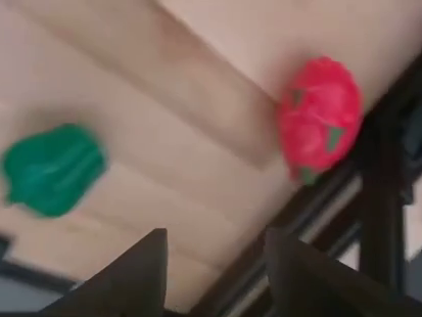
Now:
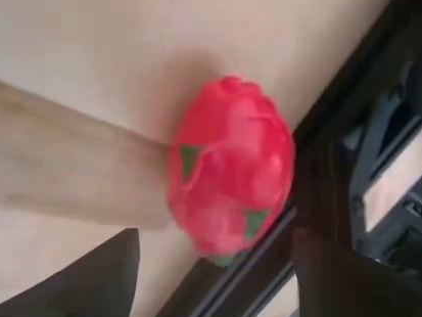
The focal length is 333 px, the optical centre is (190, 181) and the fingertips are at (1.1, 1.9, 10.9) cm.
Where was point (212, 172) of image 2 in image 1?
[310, 103]
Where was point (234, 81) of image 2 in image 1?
[327, 59]
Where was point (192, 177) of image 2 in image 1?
[297, 106]
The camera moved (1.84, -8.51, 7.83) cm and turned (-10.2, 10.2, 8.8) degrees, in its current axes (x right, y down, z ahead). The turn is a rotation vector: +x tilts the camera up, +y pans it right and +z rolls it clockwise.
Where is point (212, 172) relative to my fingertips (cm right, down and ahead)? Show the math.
Match in image 1: (310, 103)
Lens distortion: small
With the camera's turn undone = (310, 103) rotated by (10.2, -10.2, -8.8) degrees = (234, 29)
Parallax in y = 29 - 172 = -143 px
Pixels from centre = 29 - 181 = -152 px
Depth = (focal length * move down - pixels from centre * move ahead) / parallax = (333 * (-8.51) - (-152) * 7.83) / (-143) = (-2833.83 - (-1190.16)) / (-143) = -1643.67 / (-143) = 11.5 cm
Right of the camera = (x - centre x) * depth / focal length = (212 - 190) * 11.5 / 333 = 0.8 cm
Down from the camera = (y - centre y) * depth / focal length = (172 - 181) * 11.5 / 333 = -0.3 cm
From the fingertips = (right, down, depth) - fingertips = (0.8, -0.3, 11.5) - (1.1, 1.9, 10.9) = (-0.3, -2.2, 0.6) cm
Would the fingertips close on that exact spot? no
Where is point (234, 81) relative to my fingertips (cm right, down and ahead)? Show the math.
Match in image 1: (327, 59)
Lens distortion: small
With the camera's turn undone = (327, 59) rotated by (10.2, -10.2, -8.8) degrees = (246, -21)
Parallax in y = -21 - 81 = -102 px
Pixels from centre = -21 - 181 = -202 px
Depth = (focal length * move down - pixels from centre * move ahead) / parallax = (333 * (-8.51) - (-202) * 7.83) / (-102) = (-2833.83 - (-1581.66)) / (-102) = -1252.17 / (-102) = 12.3 cm
Right of the camera = (x - centre x) * depth / focal length = (234 - 190) * 12.3 / 333 = 1.6 cm
Down from the camera = (y - centre y) * depth / focal length = (81 - 181) * 12.3 / 333 = -3.7 cm
From the fingertips = (right, down, depth) - fingertips = (1.6, -3.7, 12.3) - (1.1, 1.9, 10.9) = (0.5, -5.6, 1.4) cm
Would the fingertips close on that exact spot? no
